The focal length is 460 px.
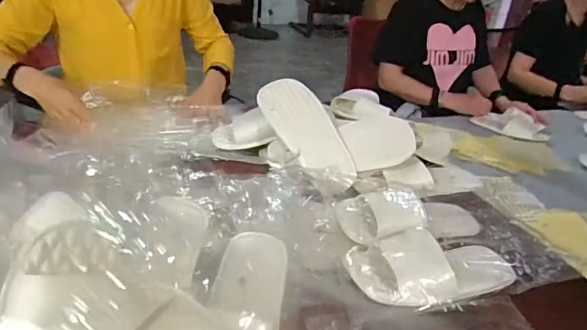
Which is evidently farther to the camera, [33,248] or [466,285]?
[466,285]

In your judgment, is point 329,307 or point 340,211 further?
point 340,211

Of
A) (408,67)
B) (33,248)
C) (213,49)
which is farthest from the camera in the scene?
(408,67)

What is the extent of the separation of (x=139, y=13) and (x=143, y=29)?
40mm

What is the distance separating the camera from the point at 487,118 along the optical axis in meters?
1.66

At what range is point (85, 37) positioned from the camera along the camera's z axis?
43.79 inches

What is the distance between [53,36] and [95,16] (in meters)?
0.12

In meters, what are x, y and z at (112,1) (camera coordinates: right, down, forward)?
(-0.426, -0.386, 1.079)

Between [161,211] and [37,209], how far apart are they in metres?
0.15

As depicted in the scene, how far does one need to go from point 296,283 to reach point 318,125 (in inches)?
15.03

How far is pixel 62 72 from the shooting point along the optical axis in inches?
45.41

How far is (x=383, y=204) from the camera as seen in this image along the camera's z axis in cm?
71.6

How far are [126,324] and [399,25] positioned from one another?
1610 mm

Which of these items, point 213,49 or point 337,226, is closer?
point 337,226

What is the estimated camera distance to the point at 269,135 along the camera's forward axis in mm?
891

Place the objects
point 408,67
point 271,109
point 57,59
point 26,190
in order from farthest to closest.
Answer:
point 408,67 > point 57,59 > point 271,109 > point 26,190

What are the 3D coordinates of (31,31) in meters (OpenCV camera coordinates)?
(-0.616, -0.314, 1.075)

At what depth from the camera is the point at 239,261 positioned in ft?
1.83

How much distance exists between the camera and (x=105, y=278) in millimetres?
419

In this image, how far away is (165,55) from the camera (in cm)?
120.1

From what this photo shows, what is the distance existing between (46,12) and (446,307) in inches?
41.69

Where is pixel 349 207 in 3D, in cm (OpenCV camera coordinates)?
(8.9, 6.8, 73.2)

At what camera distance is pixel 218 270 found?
54.8cm
